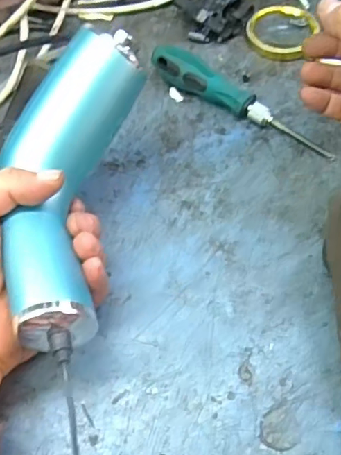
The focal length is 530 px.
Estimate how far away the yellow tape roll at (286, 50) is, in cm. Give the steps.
Opposite edges: (245, 29), (319, 29)
Physical size parallel to the image plane ≈ 7.2 cm
Size in the image = 319 - 245 = 74 px
Distance from the camera = focal length · physical size / size in the image = 530 · 7.2 / 74 = 51.6 cm
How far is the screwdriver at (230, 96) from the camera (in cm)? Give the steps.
Opposite edges: (151, 55), (334, 157)
Physical size parallel to the image plane ≈ 18.0 cm
Size in the image = √((334 - 151)² + (157 - 55)²) = 210 px
Distance from the camera = focal length · physical size / size in the image = 530 · 18.0 / 210 = 45.4 cm
